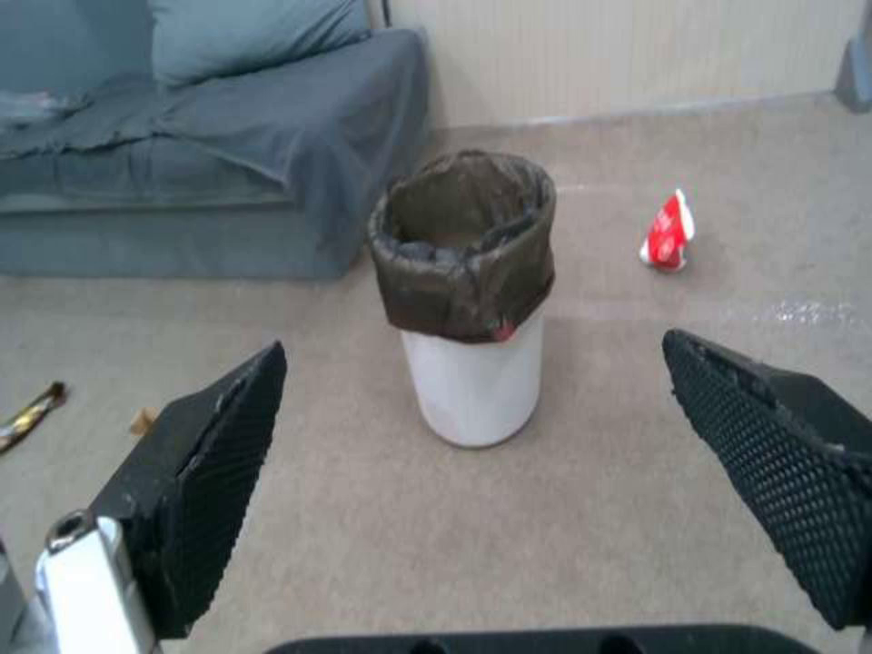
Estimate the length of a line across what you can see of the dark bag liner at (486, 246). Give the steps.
Actual size ≈ 23.1 cm
Endpoints: (370, 245), (550, 248)
Apparent size = √((550 − 370)² + (248 − 245)²) = 180 px
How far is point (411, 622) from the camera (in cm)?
50.9
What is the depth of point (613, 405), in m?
0.67
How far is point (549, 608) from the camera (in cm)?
49.1
